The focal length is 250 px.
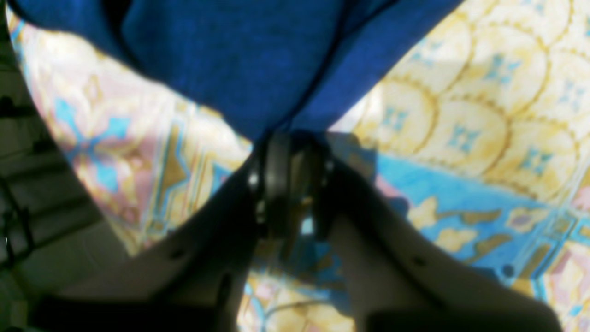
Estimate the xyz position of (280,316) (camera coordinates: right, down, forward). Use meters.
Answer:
(-0.008, 0.087, 0.146)

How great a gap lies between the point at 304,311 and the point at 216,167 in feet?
0.308

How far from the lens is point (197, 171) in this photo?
13.6cm

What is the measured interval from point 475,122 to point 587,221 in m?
0.063

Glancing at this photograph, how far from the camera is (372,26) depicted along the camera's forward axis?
3.74 inches

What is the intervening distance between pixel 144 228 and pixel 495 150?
185 millimetres

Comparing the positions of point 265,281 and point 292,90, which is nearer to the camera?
point 292,90

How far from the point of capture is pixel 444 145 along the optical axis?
0.347 feet

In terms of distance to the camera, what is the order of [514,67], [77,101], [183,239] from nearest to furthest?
[183,239] → [514,67] → [77,101]

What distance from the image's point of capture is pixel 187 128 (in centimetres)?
13.1

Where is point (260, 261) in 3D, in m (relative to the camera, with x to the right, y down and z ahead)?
(-0.019, 0.052, 0.139)

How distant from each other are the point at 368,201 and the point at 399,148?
4.5 centimetres

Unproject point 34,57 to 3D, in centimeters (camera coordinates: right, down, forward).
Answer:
(-14.6, -6.1, 13.8)

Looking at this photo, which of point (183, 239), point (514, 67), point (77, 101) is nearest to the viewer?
point (183, 239)

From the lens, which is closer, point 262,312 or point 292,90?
point 292,90

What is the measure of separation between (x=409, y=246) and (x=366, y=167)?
59 mm

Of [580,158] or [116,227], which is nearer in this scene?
[580,158]

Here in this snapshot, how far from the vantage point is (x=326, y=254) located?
13.0 centimetres

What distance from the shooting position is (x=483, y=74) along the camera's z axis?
0.315ft

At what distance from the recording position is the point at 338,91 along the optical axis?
10.1 cm

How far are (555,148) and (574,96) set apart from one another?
20 millimetres

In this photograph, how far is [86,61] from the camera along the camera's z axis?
0.132m

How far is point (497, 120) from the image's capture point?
0.099m
